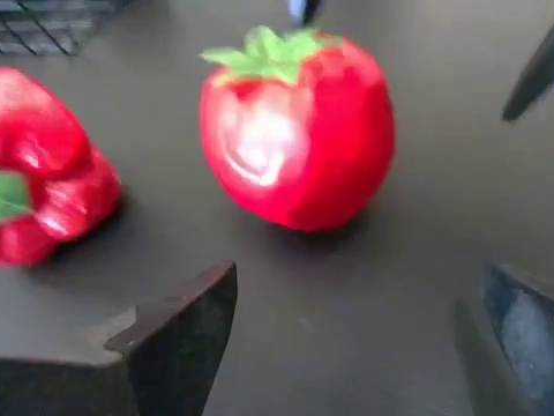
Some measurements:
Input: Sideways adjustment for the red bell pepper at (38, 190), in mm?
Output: left: 116 mm
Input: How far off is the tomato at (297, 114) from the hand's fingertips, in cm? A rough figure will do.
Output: approx. 5 cm
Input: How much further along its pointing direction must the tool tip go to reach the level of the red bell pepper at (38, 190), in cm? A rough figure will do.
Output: approx. 3 cm
